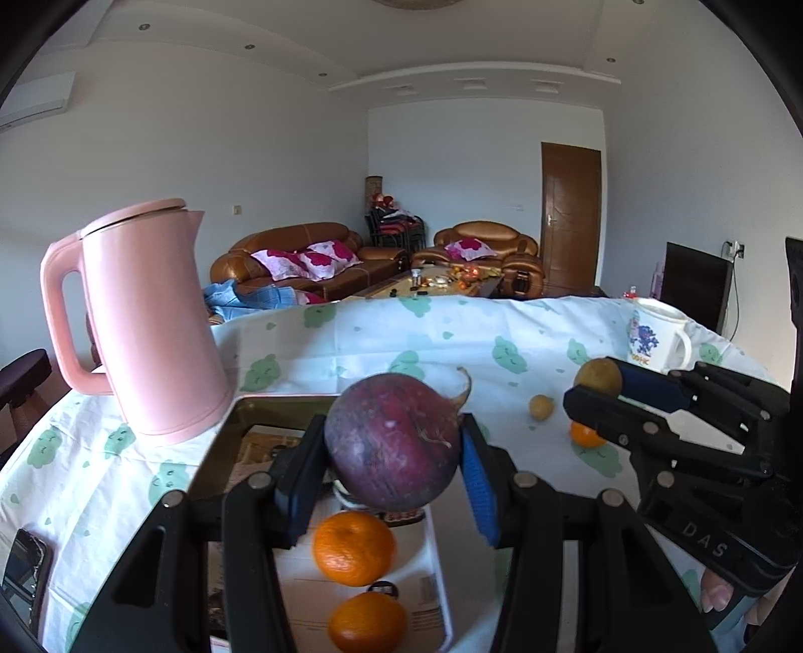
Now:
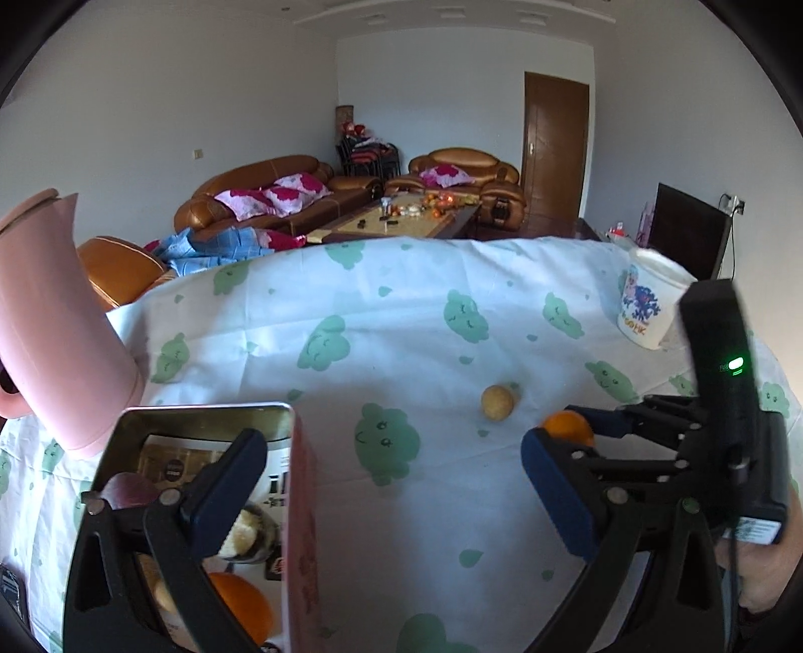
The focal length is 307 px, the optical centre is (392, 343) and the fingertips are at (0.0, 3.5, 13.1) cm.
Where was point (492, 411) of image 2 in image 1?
[538, 410]
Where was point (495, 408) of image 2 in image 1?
[540, 408]
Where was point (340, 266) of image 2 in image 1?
[412, 314]
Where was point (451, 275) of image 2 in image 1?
[497, 324]
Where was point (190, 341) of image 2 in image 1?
[282, 362]
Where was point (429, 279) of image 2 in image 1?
[481, 327]
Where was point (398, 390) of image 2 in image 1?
[467, 402]
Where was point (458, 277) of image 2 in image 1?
[502, 327]
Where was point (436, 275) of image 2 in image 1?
[486, 324]
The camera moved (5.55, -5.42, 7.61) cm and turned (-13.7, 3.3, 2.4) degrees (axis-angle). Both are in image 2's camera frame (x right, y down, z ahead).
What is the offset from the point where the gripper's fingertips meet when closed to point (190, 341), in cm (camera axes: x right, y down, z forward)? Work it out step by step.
Match in image 1: (282, 362)
Lens distortion: too large to triangulate
Depth ≈ 27.4 cm
Right of the camera ≈ -21.3 cm
Down from the camera ≈ -0.2 cm
Offset = (right, down, depth) − fingertips = (-21.3, -0.2, 27.4) − (0.0, 3.5, 13.1) = (-21.3, -3.7, 14.3) cm
Between the fingers? no
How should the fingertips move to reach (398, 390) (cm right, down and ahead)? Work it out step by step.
Match in image 1: (467, 402)
Lens distortion: small
With the camera's turn undone = (467, 402) rotated by (13.7, -3.3, -2.4) degrees = (448, 325)
Shift in y = 325 − 390 = -65 px
Pixels from centre = 325 − 343 = -18 px
Depth = (focal length × move down − pixels from centre × move ahead) ÷ shift = (307 × (-5.42) − (-18) × 7.61) ÷ (-65) = (-1663.94 − (-136.98)) ÷ (-65) = -1526.96 ÷ (-65) = 23.5 cm
Right of the camera = (x − centre x) × depth ÷ focal length = (398 − 392) × 23.5 ÷ 307 = 0.5 cm
Down from the camera = (y − centre y) × depth ÷ focal length = (390 − 343) × 23.5 ÷ 307 = 3.6 cm
Offset = (right, down, depth) − fingertips = (0.5, 3.6, 23.5) − (0.0, 3.5, 13.1) = (0.5, 0.1, 10.4) cm
Between the fingers? no
